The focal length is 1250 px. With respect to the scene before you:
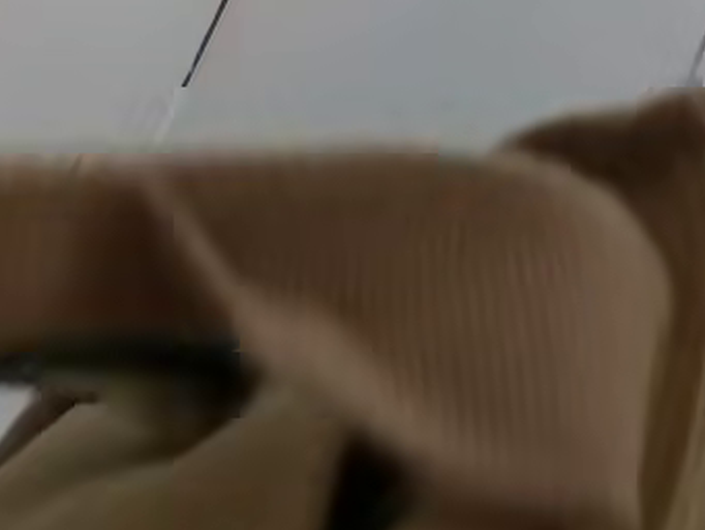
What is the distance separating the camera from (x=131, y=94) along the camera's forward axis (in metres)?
0.893

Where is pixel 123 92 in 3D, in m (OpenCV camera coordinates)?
(-0.157, -0.118, 0.889)

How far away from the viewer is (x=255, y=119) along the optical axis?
0.875 metres

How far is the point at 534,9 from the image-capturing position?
776mm

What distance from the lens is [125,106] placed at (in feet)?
2.925

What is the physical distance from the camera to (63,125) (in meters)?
0.862

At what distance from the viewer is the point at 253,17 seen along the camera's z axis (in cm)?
91.8

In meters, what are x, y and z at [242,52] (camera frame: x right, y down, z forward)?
(-0.077, -0.150, 0.908)

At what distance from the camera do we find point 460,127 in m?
0.771

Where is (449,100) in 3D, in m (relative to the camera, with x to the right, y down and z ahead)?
(0.061, -0.103, 0.785)

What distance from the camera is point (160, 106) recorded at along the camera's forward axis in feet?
2.983

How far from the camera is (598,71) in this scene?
730mm
